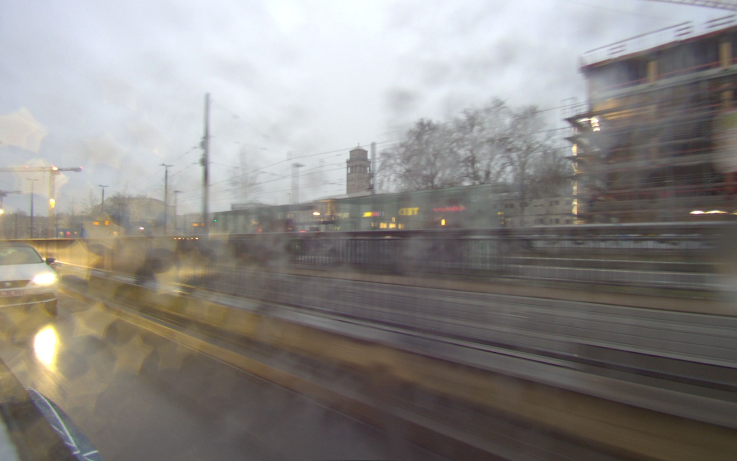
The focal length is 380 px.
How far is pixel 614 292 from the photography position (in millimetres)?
7180

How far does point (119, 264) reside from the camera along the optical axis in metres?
9.23

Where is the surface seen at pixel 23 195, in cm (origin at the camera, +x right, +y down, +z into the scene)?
(-758, -73, 855)

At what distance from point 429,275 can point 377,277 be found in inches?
61.2

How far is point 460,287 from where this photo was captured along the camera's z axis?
930cm

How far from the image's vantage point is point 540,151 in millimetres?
59425

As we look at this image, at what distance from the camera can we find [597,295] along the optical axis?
7.37 metres

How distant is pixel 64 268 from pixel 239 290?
6358 millimetres

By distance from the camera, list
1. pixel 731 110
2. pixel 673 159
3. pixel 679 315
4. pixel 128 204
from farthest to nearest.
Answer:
pixel 673 159
pixel 128 204
pixel 731 110
pixel 679 315

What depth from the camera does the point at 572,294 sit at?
7641 mm

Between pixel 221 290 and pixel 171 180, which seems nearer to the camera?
pixel 221 290

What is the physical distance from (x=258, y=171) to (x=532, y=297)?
47.9 feet

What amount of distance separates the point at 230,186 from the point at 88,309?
11.3m

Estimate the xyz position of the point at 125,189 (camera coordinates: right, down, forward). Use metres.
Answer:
(-20.50, -3.32, 33.08)

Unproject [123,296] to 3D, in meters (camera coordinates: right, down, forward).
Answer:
(-5.35, 1.45, 8.54)

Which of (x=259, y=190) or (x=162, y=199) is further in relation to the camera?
(x=162, y=199)

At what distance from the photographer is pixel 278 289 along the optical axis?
14427 mm

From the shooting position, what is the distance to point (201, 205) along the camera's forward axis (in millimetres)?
22464

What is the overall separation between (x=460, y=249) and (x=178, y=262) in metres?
8.41

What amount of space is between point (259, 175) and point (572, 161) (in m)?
37.3

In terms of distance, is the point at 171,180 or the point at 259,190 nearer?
the point at 259,190

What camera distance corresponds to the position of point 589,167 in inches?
1599

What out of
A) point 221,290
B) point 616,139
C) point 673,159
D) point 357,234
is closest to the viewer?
point 357,234
